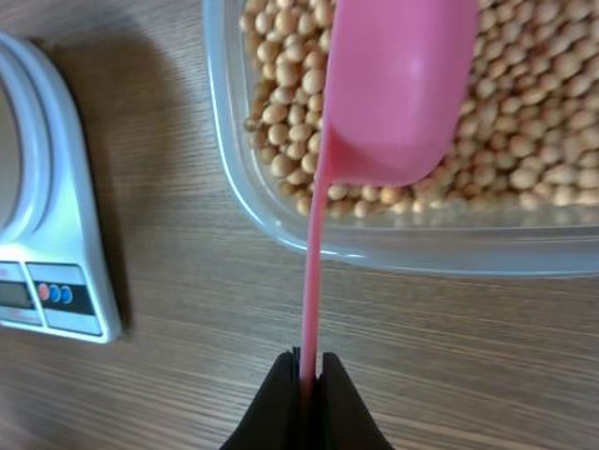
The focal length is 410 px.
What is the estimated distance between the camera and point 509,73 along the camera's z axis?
0.404 ft

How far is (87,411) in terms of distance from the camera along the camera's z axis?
0.337m

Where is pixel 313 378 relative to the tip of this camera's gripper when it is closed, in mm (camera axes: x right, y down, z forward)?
(1, -5, -15)

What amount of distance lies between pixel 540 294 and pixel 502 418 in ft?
0.200

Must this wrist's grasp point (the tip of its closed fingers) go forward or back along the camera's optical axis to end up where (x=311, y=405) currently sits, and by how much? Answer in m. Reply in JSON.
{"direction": "back", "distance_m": 0.019}

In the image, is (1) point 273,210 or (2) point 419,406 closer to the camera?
(1) point 273,210

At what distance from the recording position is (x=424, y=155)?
107 mm

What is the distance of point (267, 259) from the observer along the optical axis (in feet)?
0.736

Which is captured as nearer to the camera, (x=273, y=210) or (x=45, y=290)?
(x=273, y=210)

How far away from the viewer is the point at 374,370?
20.5cm

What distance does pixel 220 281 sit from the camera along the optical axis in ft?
0.799

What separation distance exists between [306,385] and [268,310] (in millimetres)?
154

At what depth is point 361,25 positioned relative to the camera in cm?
9.9

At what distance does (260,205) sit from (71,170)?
0.605 ft

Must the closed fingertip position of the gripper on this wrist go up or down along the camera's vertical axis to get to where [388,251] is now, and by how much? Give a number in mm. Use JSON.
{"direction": "up", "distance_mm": 27}

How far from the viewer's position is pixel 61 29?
27.1cm

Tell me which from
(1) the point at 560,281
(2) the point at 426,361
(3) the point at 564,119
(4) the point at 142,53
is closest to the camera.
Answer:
(3) the point at 564,119

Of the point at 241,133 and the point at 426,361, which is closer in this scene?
the point at 241,133

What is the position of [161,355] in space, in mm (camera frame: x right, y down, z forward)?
(-95, 90, 280)

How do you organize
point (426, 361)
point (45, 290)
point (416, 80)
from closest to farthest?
point (416, 80)
point (426, 361)
point (45, 290)

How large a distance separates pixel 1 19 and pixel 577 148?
0.375m

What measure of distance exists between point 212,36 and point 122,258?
19.6 cm

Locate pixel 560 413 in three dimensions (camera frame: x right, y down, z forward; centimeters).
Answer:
(11.1, 8.0, 16.7)

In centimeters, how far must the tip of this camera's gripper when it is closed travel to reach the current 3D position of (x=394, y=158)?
5.8

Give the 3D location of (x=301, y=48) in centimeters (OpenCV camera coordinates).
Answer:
(0.1, -5.5, 12.4)

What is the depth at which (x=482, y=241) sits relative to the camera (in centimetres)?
11.0

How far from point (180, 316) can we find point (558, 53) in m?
0.241
